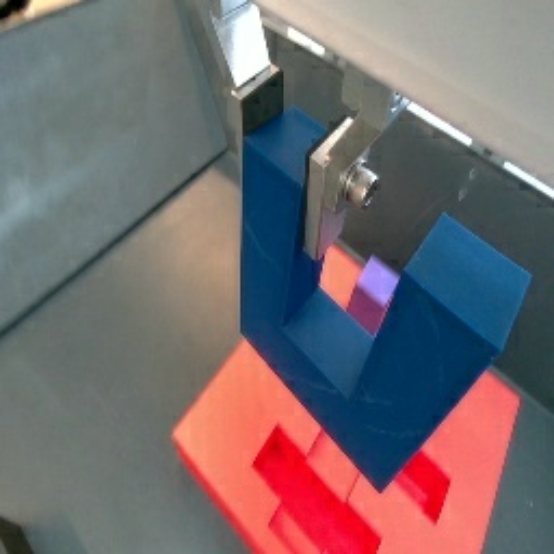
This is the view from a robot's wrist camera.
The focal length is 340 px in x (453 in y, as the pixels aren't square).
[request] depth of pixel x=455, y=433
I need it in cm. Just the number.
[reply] 30
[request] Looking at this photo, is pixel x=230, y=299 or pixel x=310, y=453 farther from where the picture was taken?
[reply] pixel x=230, y=299
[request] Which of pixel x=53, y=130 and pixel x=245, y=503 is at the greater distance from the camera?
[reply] pixel x=53, y=130
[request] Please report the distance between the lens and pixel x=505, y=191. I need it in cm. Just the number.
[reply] 34
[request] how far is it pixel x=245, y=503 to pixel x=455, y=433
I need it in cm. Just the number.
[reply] 19
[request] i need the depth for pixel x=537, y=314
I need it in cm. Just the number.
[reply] 35
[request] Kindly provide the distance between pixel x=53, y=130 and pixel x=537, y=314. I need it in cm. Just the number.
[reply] 56
